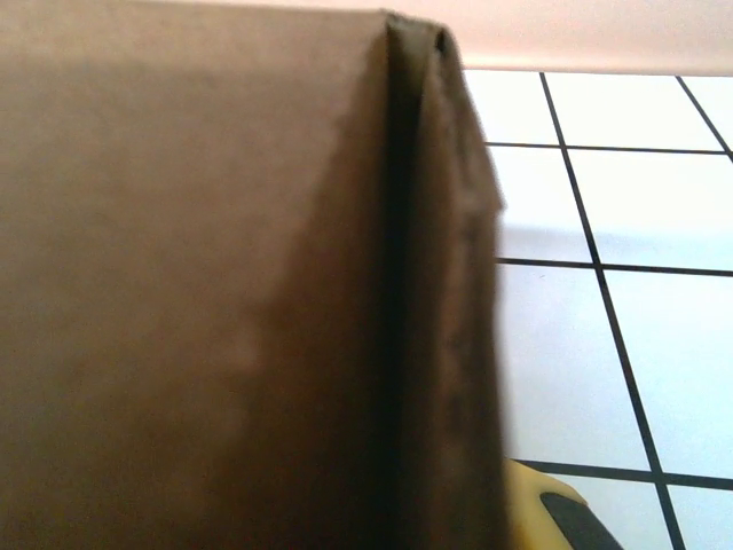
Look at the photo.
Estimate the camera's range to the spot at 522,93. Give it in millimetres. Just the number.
327
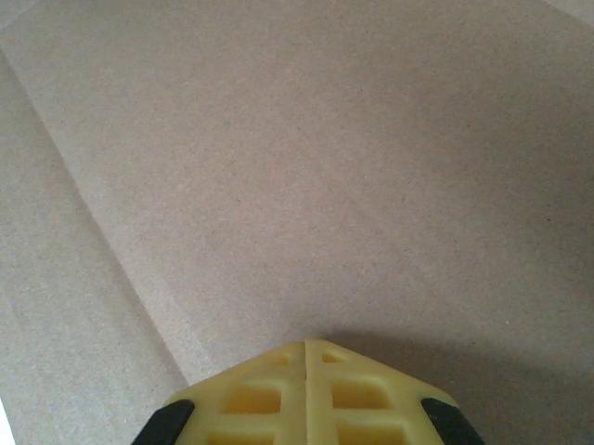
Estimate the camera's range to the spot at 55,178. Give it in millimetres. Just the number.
139
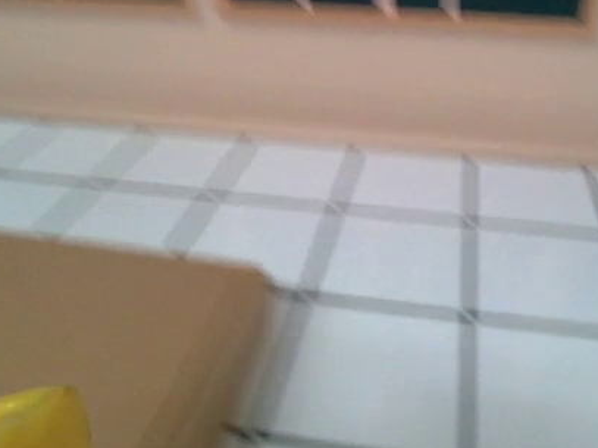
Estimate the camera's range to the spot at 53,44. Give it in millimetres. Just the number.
586
